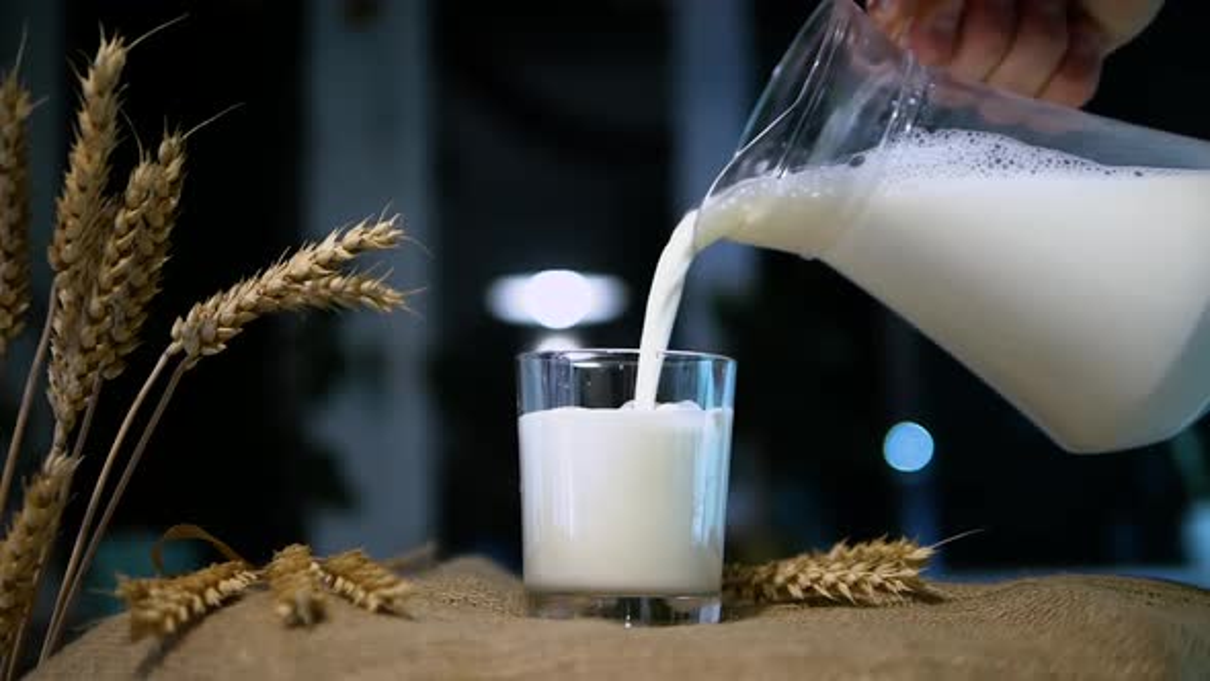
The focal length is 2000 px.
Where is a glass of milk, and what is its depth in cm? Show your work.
Pixel: (624, 485)
Opposite edges: (618, 351), (630, 624)
Apparent size = √((630 - 618)² + (624 - 351)²) = 273 px
Physical size ≈ 9.4 cm
Distance from the camera = focal length · physical size / apparent size = 2000 · 9.4 / 273 = 68.9 cm
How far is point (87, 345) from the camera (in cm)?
66.1
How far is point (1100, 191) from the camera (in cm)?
67.9
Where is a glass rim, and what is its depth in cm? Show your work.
Pixel: (622, 353)
Opposite edges: (517, 353), (735, 359)
Apparent size = √((735 - 517)² + (359 - 353)²) = 218 px
Physical size ≈ 7.6 cm
Distance from the camera = focal length · physical size / apparent size = 2000 · 7.6 / 218 = 69.7 cm
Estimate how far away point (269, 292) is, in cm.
67.1
